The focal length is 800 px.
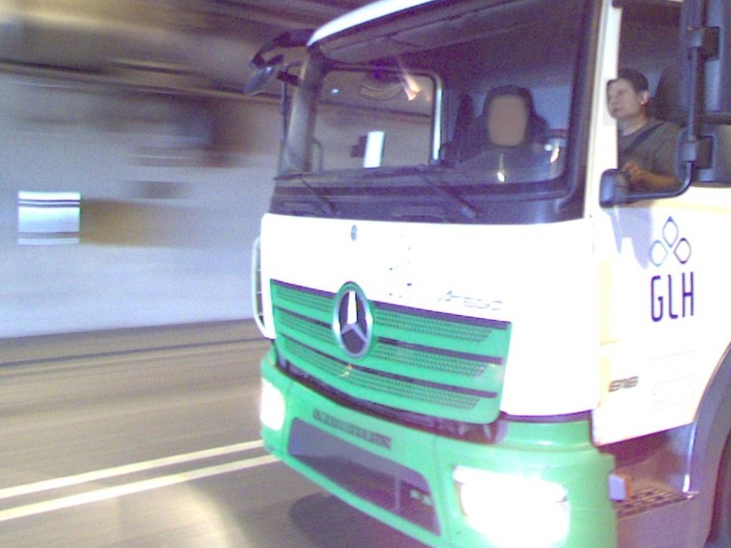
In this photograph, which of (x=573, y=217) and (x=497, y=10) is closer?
(x=573, y=217)

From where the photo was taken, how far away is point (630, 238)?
2.73 metres

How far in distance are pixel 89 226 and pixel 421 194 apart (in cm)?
698

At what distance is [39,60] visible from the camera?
867cm

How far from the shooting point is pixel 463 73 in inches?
191

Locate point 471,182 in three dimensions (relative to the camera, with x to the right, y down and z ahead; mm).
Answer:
(426, -351, 3140)

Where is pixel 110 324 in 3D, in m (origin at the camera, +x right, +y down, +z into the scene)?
(-2.96, 0.55, 9.69)

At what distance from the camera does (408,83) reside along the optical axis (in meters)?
4.69

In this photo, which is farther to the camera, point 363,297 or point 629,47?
point 363,297

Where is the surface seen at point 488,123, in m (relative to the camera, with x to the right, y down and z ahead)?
(0.76, -0.89, 4.83)

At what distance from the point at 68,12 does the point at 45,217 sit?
2.20 meters

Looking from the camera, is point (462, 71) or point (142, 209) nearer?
point (462, 71)

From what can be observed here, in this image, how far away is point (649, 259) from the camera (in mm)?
2762

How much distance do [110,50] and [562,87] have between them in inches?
233

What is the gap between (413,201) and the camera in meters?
3.46

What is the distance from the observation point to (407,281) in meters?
3.44

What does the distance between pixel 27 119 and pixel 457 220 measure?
7.32 metres

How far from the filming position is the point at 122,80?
9.06 m

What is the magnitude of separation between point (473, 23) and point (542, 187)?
3.26 ft

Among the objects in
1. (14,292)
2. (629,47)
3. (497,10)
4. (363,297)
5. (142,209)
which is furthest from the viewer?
(142,209)

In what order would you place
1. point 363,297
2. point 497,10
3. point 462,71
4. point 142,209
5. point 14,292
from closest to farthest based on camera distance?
point 497,10
point 363,297
point 462,71
point 14,292
point 142,209

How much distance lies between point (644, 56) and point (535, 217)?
0.68 meters

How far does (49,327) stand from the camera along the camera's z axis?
9.32 metres
